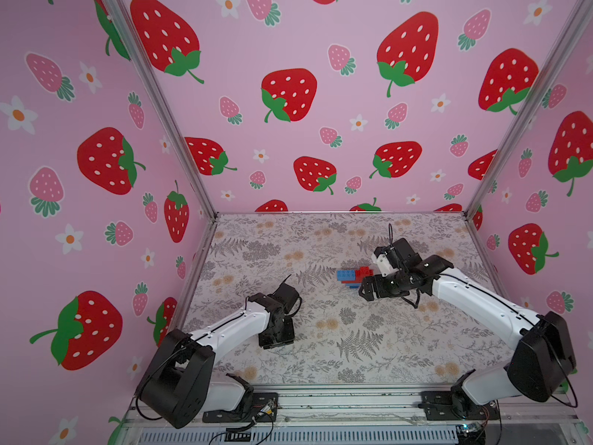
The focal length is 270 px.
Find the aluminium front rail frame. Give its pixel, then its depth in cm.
(430, 414), 73.9 cm
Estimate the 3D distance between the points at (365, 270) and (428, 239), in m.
0.386
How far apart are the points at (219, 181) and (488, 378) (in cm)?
110.8
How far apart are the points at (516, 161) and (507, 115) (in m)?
0.166
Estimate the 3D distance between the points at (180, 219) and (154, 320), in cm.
36.9
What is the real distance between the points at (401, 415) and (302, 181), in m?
0.887
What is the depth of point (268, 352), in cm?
85.0
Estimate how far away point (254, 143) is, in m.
1.010
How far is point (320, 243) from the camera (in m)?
1.129
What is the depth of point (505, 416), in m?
0.739
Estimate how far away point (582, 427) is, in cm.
72.5
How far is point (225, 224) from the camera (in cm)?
119.5
